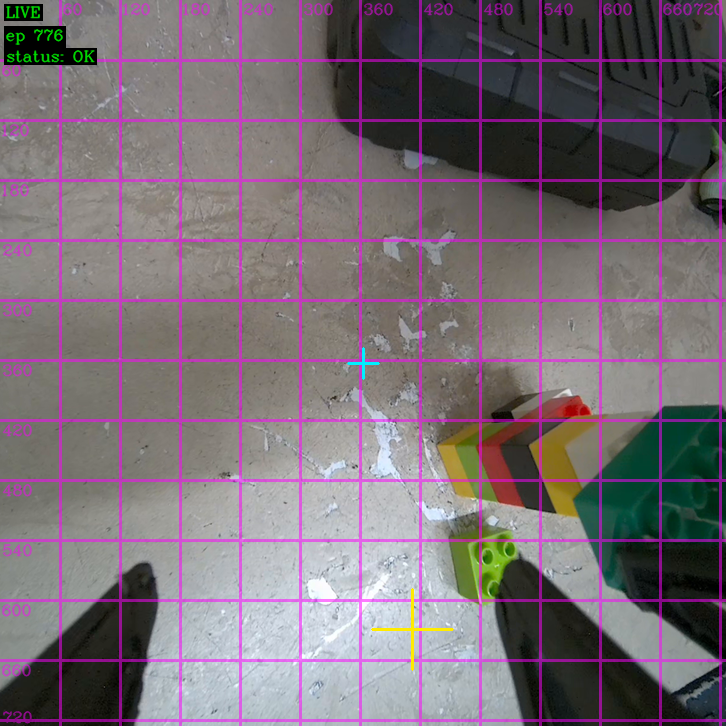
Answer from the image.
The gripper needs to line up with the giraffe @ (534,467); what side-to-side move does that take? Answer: 9.0 cm to the right
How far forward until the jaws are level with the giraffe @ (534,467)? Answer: 8.2 cm
